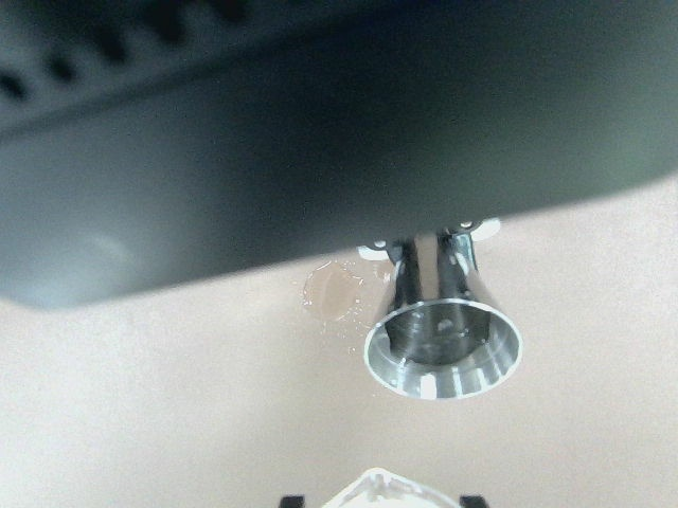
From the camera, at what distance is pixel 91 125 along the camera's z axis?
8.5cm

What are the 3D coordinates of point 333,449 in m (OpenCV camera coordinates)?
(-0.006, 0.161, 0.400)

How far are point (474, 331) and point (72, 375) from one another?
0.376 metres

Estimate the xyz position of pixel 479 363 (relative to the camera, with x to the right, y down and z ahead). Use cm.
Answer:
(4.6, 3.7, 16.3)

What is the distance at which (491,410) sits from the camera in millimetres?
375

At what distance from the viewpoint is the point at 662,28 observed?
3.07 inches

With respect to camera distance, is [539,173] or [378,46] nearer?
[378,46]

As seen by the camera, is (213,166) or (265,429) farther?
(265,429)

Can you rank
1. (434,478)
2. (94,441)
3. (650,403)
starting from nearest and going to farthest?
1. (650,403)
2. (434,478)
3. (94,441)

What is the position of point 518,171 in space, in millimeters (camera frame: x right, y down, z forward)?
(36, -16, 99)

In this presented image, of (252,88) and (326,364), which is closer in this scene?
(252,88)

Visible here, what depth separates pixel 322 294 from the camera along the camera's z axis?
369 mm

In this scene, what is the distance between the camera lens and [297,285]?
1.212 ft

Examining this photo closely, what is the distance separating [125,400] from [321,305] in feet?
0.629

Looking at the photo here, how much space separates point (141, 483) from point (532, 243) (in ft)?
1.261

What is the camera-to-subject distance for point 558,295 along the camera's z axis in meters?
0.347

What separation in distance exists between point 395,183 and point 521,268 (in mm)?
272

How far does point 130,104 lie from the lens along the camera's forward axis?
0.269ft

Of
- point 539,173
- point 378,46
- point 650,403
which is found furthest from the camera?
point 650,403

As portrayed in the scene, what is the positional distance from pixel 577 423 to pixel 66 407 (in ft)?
1.375

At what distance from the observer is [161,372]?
1.318 feet

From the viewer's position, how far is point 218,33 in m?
0.073

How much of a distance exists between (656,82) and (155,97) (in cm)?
8.5
